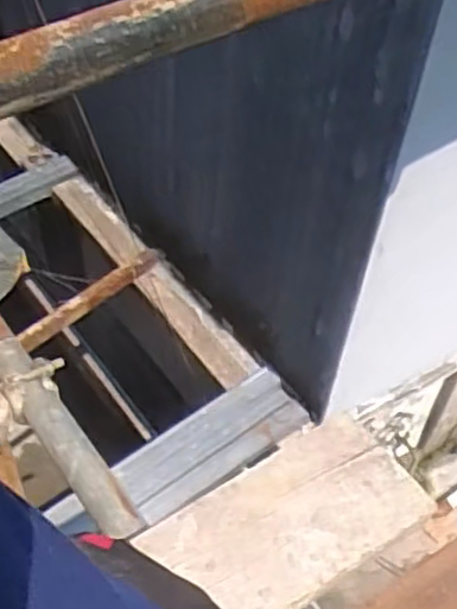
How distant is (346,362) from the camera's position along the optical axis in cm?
238.8

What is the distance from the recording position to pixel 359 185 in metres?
1.95

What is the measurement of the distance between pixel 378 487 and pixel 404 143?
111.4cm

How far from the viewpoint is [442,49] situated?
1.63m

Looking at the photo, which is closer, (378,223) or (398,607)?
(398,607)

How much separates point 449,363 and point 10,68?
2.52 meters

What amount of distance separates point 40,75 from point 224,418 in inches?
82.26

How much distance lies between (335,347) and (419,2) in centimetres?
100.5

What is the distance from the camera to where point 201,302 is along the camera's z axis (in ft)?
9.47

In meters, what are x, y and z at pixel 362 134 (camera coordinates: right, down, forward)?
(0.297, -0.372, 1.873)

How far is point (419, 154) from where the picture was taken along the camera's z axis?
1836 millimetres

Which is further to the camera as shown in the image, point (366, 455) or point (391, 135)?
point (391, 135)

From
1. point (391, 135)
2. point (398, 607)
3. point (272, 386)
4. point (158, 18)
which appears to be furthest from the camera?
point (272, 386)

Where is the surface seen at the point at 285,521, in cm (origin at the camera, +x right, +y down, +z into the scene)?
(5.9, 22.2, 79.4)

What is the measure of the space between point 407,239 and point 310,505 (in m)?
1.41

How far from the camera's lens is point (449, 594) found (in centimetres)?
74.8

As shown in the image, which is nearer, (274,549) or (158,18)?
(158,18)

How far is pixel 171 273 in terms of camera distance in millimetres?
2946

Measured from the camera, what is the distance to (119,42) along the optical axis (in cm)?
60.0

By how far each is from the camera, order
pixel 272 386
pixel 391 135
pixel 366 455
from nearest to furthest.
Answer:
pixel 366 455, pixel 391 135, pixel 272 386

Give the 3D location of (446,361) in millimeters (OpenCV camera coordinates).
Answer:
(763, 207, 2839)

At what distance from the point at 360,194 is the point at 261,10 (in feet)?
4.37

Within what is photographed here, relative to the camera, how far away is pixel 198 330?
2.89 metres
